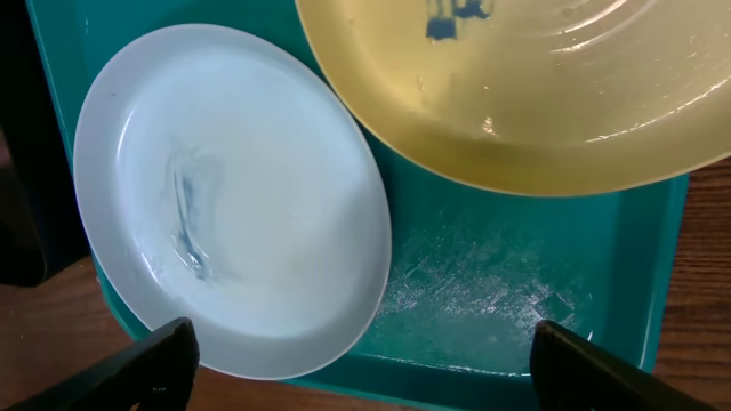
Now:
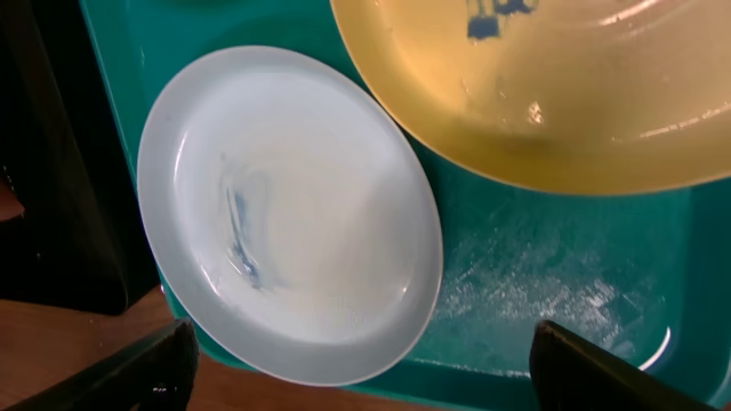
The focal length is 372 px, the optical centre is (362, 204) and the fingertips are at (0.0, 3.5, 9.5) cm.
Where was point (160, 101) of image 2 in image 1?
[104, 73]
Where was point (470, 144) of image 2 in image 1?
[424, 142]
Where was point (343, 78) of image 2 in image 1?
[301, 66]
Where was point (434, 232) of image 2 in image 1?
[385, 229]
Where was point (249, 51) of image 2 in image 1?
[204, 30]
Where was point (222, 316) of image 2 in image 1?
[162, 307]
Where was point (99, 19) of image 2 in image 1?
out of view
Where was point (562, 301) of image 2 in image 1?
[502, 299]
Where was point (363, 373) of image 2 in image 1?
[309, 367]
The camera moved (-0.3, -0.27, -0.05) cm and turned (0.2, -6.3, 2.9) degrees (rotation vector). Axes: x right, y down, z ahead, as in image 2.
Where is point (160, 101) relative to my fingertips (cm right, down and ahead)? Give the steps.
Match in image 1: (104, 73)
Lens distortion: small
Corrected for the turn = (104, 73) rotated by (-0.2, 6.3, -2.9) degrees = (155, 94)
Shift in y = 94 - 101 = -7 px, too small to triangulate
Estimated depth ≈ 19.5 cm
Right of the camera ≈ -10.7 cm
Down from the camera ≈ -5.5 cm
From the fingertips = (right, down, depth) - fingertips = (-10.7, -5.5, 19.5) - (0.0, 3.5, 9.5) = (-10.7, -9.0, 10.0) cm
If I closed now, would that point be between the fingertips? no
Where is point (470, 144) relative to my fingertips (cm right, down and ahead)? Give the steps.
Match in image 1: (424, 142)
Lens distortion: small
Corrected for the turn = (424, 142) rotated by (-0.2, 6.3, -2.9) degrees = (464, 138)
Shift in x = 464 - 470 = -6 px, too small to triangulate
Estimated depth ≈ 15.2 cm
Right of the camera = (x - centre x) * depth / focal length = (470 - 362) * 15.2 / 372 = 4.4 cm
Down from the camera = (y - centre y) * depth / focal length = (144 - 204) * 15.2 / 372 = -2.5 cm
From the fingertips = (right, down, depth) - fingertips = (4.4, -2.5, 15.2) - (0.0, 3.5, 9.5) = (4.4, -6.0, 5.7) cm
If I closed now, would that point be between the fingertips? no
